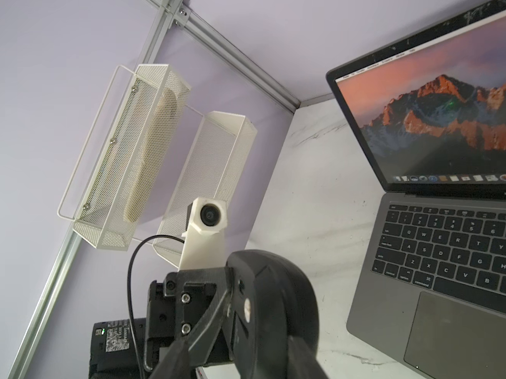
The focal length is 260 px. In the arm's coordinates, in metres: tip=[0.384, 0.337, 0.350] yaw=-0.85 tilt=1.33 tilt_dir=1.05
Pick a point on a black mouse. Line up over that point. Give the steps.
Black mouse: pixel (272, 321)
Going straight down, the gripper lands at: (265, 360)
Offset right in the image ≈ 0.008 m
Offset up in the image ≈ 0.012 m
Image right, in the arm's axes = (cos(yaw), sin(yaw)) = (cos(-0.85), sin(-0.85)) = (0.660, -0.751)
Image up, in the arm's axes = (-sin(yaw), cos(yaw)) = (0.751, 0.660)
Move = offset right × image right + offset up × image up = 0.008 × (0.660, -0.751) + 0.012 × (0.751, 0.660) = (0.014, 0.002) m
Goal = tip + move = (0.384, 0.337) + (0.014, 0.002) = (0.398, 0.339) m
Distance to move = √(0.014² + 0.002²) = 0.014 m
Lined up before the move (within 0.02 m)? 0.014 < 0.02, so yes
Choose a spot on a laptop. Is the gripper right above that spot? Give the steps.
Laptop: pixel (469, 321)
Going straight down, the gripper lands at: (265, 360)
Offset right in the image ≈ 0.007 m
Offset up in the image ≈ 0.074 m
Image right, in the arm's axes = (cos(yaw), sin(yaw)) = (cos(-0.85), sin(-0.85)) = (0.660, -0.751)
Image up, in the arm's axes = (-sin(yaw), cos(yaw)) = (0.751, 0.660)
Move = offset right × image right + offset up × image up = 0.007 × (0.660, -0.751) + 0.074 × (0.751, 0.660) = (0.060, 0.044) m
Goal = tip + move = (0.384, 0.337) + (0.060, 0.044) = (0.444, 0.381) m
Distance to move = √(0.060² + 0.044²) = 0.074 m
Lined up (within 0.02 m)? 0.074 ≥ 0.02, so no
